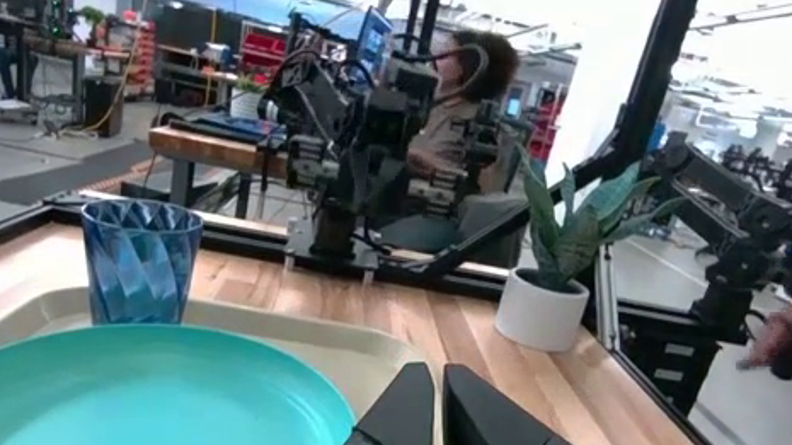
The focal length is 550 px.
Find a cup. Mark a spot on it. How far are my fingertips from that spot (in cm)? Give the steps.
Where the fingertips would meet: at (450, 392), depth ≈ 11.0 cm
Cup: at (143, 232), depth ≈ 42.0 cm
Ahead = object depth - fingertip depth = 42.0 - 11.0 = 31.0 cm
Right of the fingertips ≈ -20.5 cm
Down from the fingertips ≈ -6.7 cm
Straight-line distance = √(ahead² + right² + down²) = √(31.0² + (-20.5)² + (-6.7)²) = 37.8 cm
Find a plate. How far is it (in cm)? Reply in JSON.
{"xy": [109, 411], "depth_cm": 37.4}
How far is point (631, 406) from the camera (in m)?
0.560
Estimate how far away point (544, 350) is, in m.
0.653
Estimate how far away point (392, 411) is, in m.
0.082
